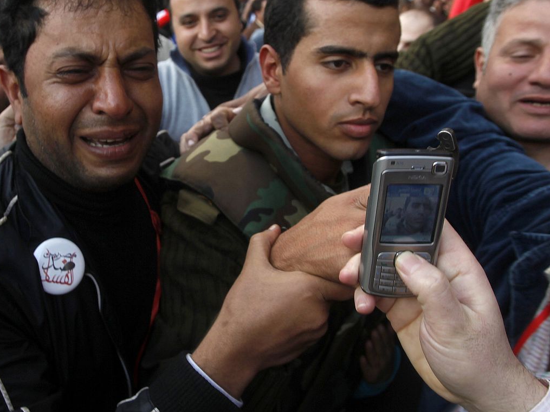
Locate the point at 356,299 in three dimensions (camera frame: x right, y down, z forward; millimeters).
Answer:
(185, 211, 1108)

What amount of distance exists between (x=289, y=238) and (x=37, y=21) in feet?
3.27

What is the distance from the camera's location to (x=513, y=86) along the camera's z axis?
2019 mm

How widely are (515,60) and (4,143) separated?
235 centimetres

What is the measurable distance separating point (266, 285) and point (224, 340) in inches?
7.6

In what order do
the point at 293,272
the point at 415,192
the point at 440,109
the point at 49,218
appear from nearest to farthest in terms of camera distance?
the point at 415,192 → the point at 293,272 → the point at 49,218 → the point at 440,109

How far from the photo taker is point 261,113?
6.59 feet

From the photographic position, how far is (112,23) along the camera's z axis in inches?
61.7

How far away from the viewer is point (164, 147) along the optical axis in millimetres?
2285

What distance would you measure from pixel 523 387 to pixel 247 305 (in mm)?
690

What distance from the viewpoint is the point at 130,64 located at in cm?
163

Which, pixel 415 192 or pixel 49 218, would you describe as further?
pixel 49 218

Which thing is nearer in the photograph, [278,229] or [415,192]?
[415,192]

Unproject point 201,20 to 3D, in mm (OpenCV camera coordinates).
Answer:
(-542, -1393, 3801)

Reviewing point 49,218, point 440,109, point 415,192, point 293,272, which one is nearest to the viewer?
point 415,192

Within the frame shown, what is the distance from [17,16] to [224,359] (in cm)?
122

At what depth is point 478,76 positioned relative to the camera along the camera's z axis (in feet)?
7.46

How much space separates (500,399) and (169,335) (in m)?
1.07

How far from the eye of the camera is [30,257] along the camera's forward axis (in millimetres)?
1481

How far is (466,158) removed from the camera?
1.93m

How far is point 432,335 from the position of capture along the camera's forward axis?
953 millimetres

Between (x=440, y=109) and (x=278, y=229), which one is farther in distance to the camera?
(x=440, y=109)

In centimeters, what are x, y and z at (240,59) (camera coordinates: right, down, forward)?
(-27, -119, 408)
